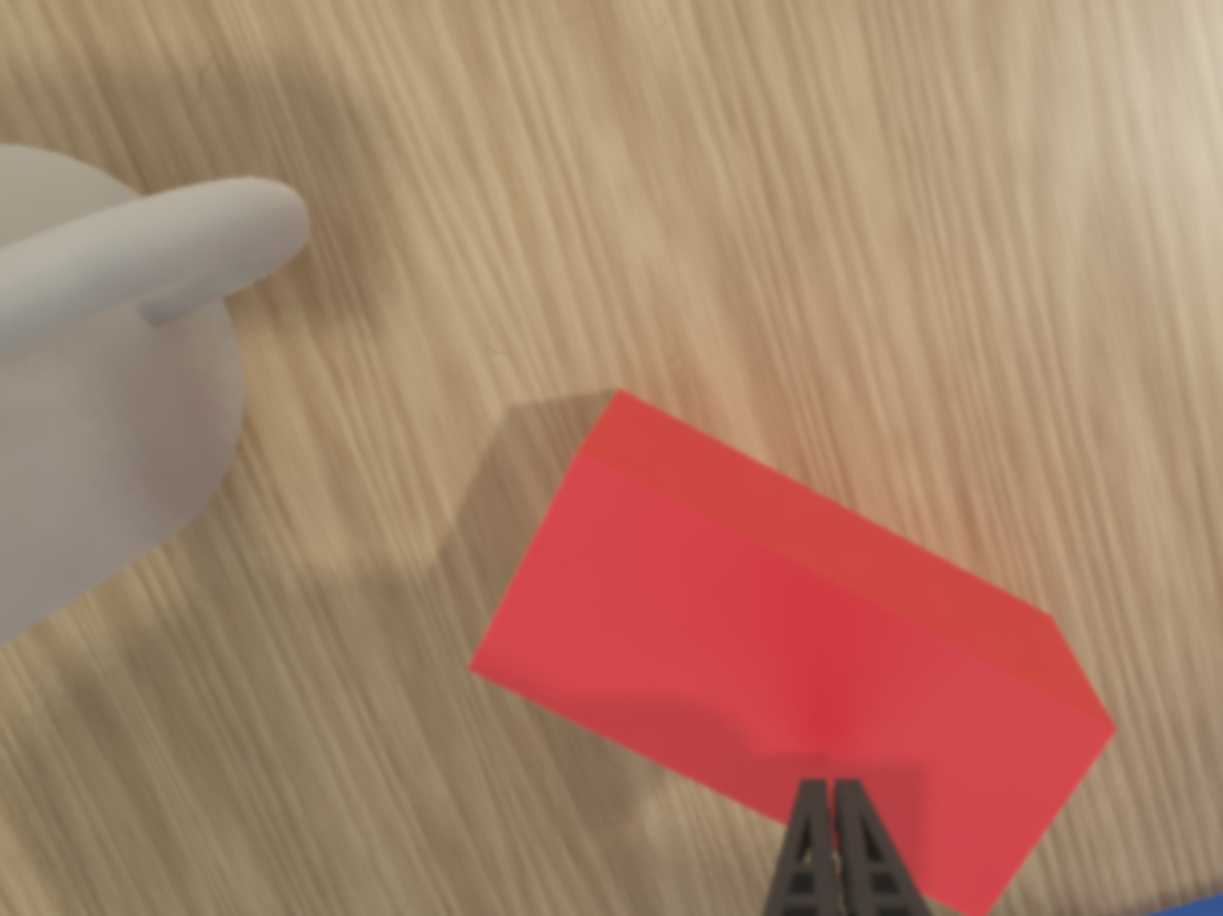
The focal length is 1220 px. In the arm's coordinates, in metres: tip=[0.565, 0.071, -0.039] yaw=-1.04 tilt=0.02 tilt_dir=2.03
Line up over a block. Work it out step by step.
Block: pixel (794, 651)
Where the gripper would land: (827, 766)
Gap right in the picture ≈ -0.005 m
Gap up in the picture ≈ 0.018 m
Picture right, in the arm's axes = (cos(yaw), sin(yaw)) = (cos(-1.04), sin(-1.04)) = (0.506, -0.862)
Picture up, in the arm's axes = (-sin(yaw), cos(yaw)) = (0.862, 0.506)
Move = gap right * picture right + gap up * picture up = -0.005 * (0.506, -0.862) + 0.018 * (0.862, 0.506) = (0.013, 0.013) m
New position = tip + move = (0.565, 0.071) + (0.013, 0.013) = (0.578, 0.084) m
Distance to move = sqrt(0.013^2 + 0.013^2) = 0.018 m
Lined up already (within 0.02 m)? 0.018 < 0.02, so yes
